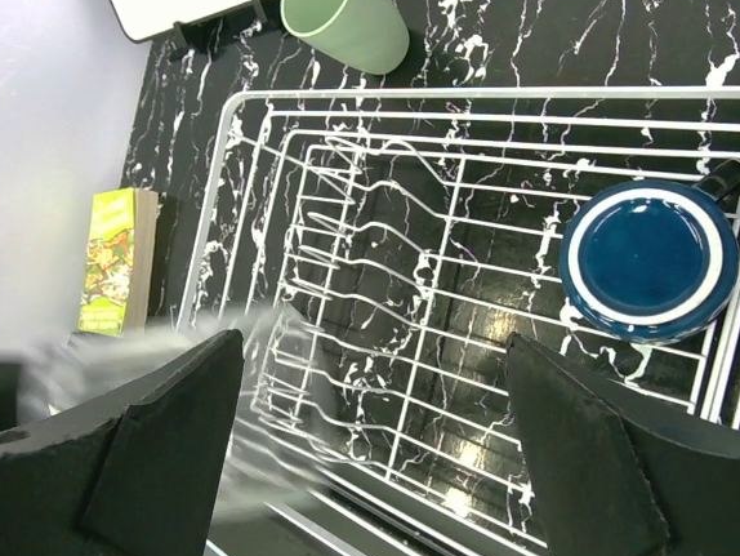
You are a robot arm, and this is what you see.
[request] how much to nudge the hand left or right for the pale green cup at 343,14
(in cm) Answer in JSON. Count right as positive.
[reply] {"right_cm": -2}
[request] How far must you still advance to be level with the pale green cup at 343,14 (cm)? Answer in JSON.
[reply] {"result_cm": 33}
